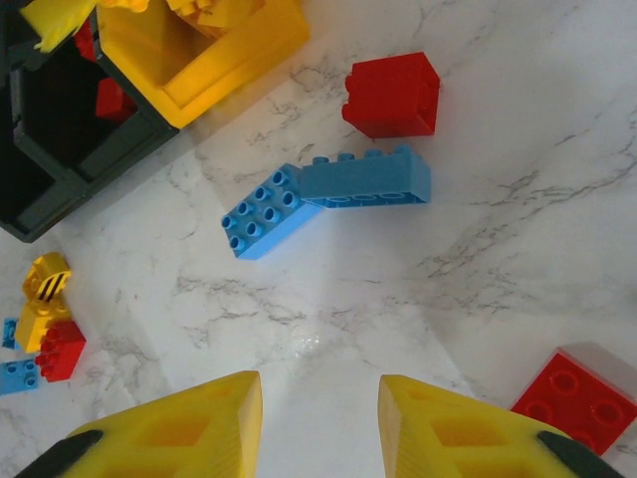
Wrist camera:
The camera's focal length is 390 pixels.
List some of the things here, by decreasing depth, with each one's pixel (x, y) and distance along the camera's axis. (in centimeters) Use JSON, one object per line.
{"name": "yellow toy brick", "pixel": [49, 274], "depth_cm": 38.6}
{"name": "yellow toy brick", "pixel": [37, 317], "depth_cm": 36.8}
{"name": "red toy brick", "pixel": [62, 347], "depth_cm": 36.0}
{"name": "red toy brick", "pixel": [112, 105], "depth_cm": 32.4}
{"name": "black plastic bin", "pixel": [55, 154], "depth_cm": 31.9}
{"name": "yellow plastic bin", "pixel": [182, 72], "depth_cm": 25.9}
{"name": "blue toy brick", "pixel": [275, 210], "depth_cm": 23.5}
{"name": "red toy brick", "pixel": [393, 97], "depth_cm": 19.3}
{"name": "blue toy brick", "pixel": [401, 176], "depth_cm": 18.7}
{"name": "red toy brick", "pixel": [567, 395], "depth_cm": 15.4}

